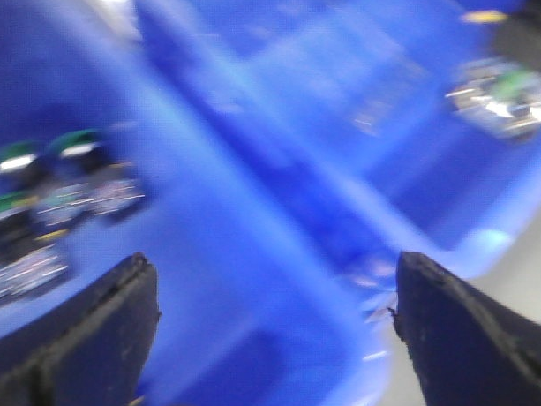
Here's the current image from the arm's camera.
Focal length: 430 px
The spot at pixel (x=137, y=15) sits 0.311 m from the camera.
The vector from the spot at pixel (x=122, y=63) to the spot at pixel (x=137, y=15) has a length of 0.086 m.
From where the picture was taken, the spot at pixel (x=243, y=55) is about 0.463 m away.
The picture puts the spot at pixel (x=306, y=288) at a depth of 0.217 m.
